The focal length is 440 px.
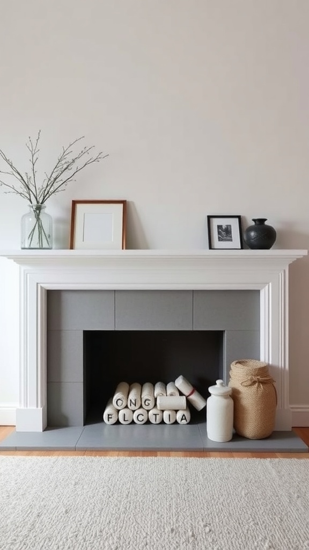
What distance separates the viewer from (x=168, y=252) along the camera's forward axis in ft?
8.07

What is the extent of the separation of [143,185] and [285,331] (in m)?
1.25

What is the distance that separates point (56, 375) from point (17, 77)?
6.17ft

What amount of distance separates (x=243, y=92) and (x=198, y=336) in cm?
160

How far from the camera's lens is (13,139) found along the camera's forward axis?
2789 mm

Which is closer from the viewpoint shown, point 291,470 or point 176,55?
point 291,470

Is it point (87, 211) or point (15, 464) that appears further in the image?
point (87, 211)

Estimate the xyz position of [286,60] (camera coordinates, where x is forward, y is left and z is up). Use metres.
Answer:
(2.75, -0.83, 1.34)

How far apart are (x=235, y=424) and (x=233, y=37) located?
235cm

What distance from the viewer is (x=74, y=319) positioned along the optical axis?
8.61 ft

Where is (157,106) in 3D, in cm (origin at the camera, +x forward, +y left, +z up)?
(277, -2, 106)

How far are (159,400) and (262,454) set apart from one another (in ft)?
2.16

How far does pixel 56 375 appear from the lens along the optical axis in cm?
263

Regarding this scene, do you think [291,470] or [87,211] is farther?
[87,211]

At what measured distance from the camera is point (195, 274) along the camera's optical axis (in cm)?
257

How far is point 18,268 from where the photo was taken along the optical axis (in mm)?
2760

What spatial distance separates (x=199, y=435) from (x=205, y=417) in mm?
316

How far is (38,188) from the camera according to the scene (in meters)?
2.79

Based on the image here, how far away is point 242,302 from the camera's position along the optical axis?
8.58ft

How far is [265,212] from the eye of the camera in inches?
109

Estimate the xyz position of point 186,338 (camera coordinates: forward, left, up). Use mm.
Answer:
(2963, -219, -426)
